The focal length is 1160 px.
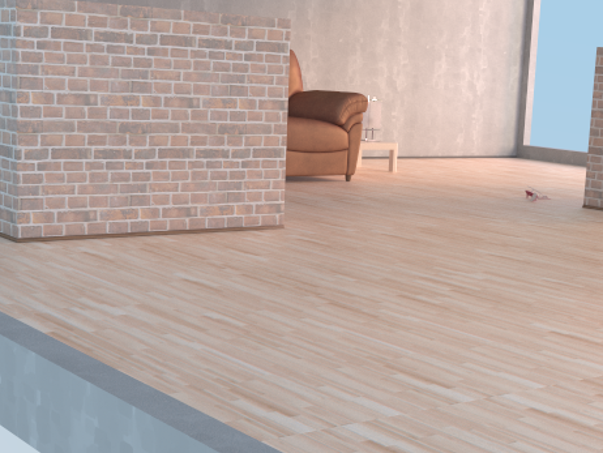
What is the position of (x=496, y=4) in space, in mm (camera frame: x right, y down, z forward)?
(1963, -2227, 11651)

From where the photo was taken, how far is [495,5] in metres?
11.6

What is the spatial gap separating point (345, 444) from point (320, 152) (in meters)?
5.97

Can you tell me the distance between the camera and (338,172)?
8596 millimetres

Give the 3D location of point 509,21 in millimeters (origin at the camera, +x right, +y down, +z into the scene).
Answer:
(2121, -2084, 11787)

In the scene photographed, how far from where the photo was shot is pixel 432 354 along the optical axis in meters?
3.46

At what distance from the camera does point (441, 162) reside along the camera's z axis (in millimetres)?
10950

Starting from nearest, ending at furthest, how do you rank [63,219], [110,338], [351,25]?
[110,338] → [63,219] → [351,25]

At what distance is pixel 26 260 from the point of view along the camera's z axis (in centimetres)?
479

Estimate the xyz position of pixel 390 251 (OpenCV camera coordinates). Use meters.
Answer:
(0.42, 0.12, 5.43)

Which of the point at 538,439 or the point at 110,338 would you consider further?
the point at 110,338

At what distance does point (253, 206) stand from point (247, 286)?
1.52 meters

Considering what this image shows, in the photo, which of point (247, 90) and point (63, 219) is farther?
point (247, 90)

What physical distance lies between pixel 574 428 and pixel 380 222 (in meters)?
3.71

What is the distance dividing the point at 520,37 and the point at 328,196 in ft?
16.6

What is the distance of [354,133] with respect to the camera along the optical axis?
340 inches

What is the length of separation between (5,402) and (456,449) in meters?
1.14

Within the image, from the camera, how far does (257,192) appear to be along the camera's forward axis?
5912 mm

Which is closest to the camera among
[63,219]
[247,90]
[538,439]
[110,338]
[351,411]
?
[538,439]

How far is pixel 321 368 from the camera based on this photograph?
128 inches

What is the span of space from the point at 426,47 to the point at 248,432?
29.2ft

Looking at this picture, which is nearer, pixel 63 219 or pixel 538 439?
pixel 538 439

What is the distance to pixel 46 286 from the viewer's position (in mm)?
4272
